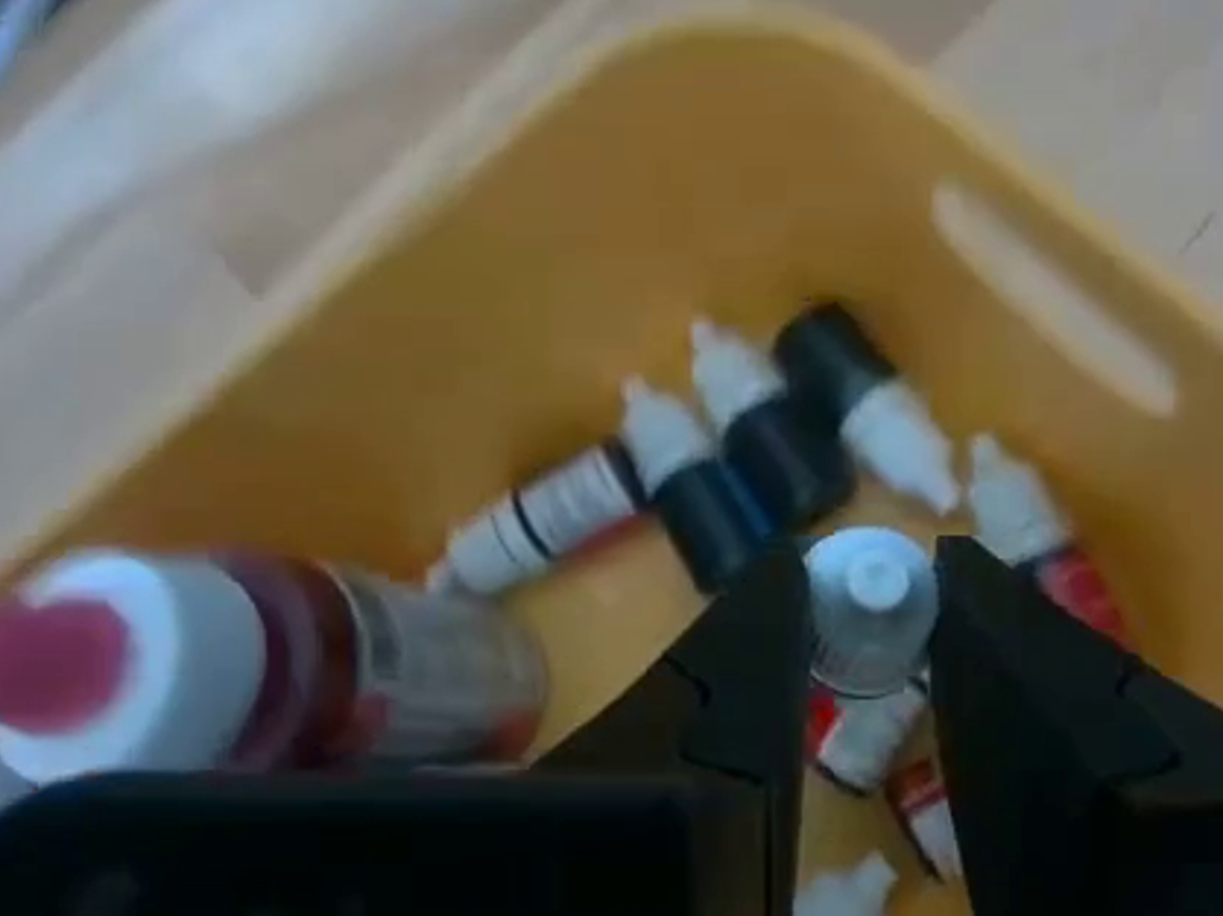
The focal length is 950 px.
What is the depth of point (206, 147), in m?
0.269
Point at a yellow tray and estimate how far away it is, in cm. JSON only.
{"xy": [750, 177], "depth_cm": 17.3}
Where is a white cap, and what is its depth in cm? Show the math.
Location: (899, 446)
Endpoints: (860, 400), (958, 497)
Apparent span = sqrt((958 - 860)^2 + (497 - 400)^2) = 138 px
True span: about 2.6 cm
Distance from the camera = focal length * true span / apparent span = 950 * 2.6 / 138 = 17.9 cm
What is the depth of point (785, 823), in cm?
7.1
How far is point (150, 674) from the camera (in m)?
0.110
